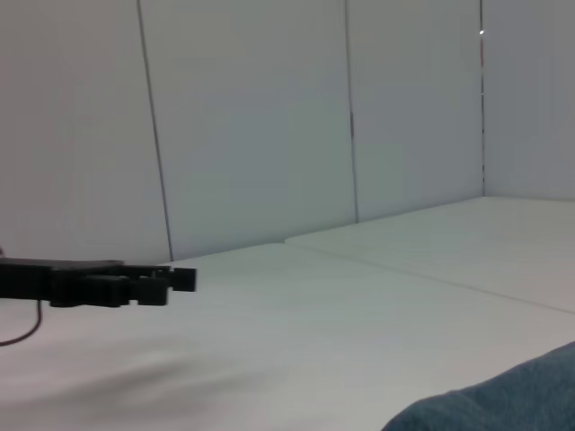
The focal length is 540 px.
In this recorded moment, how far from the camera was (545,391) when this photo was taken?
322mm

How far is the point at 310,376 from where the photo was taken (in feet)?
1.419

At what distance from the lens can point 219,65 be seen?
0.870 meters

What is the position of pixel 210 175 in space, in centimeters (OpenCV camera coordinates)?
(-13.4, -6.8, 88.4)

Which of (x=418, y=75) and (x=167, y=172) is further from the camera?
(x=418, y=75)

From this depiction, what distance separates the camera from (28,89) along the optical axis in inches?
28.66

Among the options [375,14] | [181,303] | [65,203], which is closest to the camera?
[181,303]

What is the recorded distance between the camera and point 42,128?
0.743 metres

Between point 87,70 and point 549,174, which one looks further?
point 549,174

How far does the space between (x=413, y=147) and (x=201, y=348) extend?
0.757 m

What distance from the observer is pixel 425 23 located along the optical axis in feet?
3.614

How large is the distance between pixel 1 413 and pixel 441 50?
1023mm

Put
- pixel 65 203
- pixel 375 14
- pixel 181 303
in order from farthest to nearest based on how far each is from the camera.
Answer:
pixel 375 14, pixel 65 203, pixel 181 303

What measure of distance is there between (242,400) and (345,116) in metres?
0.712

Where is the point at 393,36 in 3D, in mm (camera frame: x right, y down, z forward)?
(195, -350, 1061)

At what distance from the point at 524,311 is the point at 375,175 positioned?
57.1 centimetres

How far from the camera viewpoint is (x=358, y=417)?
36.9 centimetres

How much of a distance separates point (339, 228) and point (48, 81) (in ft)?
1.800

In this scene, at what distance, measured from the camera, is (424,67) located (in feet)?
3.660

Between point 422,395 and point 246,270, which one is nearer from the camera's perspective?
point 422,395

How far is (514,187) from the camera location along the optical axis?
3.970 feet

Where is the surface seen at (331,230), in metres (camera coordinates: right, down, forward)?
(0.073, 0.025, 1.026)

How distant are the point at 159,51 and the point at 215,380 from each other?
55.1cm
